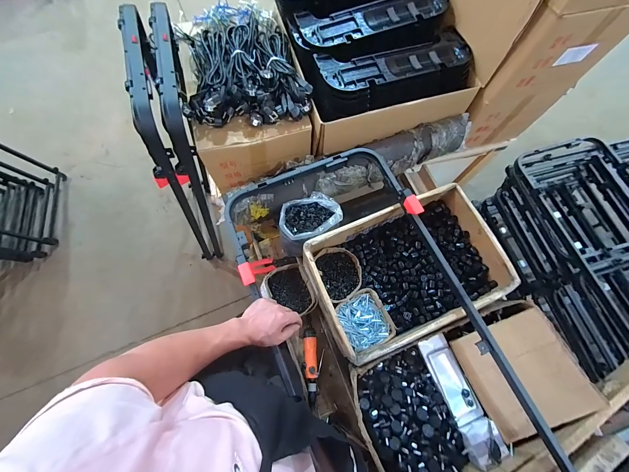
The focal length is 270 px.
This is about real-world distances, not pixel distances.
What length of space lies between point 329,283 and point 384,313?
0.18 meters

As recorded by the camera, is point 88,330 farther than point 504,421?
Yes

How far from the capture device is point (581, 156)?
4.362 ft

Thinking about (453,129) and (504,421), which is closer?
(504,421)

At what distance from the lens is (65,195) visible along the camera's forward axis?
1.66 meters

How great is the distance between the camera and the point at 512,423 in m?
0.66

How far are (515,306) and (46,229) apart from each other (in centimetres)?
233.3

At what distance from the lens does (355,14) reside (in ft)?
2.71

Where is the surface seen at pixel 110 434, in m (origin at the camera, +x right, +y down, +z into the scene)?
(-0.168, 0.163, 0.221)

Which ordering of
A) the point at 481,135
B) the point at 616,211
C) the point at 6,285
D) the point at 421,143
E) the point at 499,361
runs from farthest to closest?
the point at 6,285, the point at 616,211, the point at 481,135, the point at 421,143, the point at 499,361

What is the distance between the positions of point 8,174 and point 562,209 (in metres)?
3.13

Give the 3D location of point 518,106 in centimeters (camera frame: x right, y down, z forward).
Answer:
(69.9, -44.3, 92.1)

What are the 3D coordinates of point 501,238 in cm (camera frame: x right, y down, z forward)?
(107.2, 1.5, 153.3)

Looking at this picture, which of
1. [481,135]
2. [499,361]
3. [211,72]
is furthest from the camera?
[481,135]

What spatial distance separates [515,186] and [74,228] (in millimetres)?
2414

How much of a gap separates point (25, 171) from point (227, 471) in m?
2.16

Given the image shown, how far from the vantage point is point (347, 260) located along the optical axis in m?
0.87

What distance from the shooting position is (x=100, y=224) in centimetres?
160.4

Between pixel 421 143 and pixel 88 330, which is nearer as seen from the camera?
pixel 421 143

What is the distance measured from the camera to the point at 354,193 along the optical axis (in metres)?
1.07

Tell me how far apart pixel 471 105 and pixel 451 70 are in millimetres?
147

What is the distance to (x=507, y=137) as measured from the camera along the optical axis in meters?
1.09

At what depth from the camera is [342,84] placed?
0.78 meters
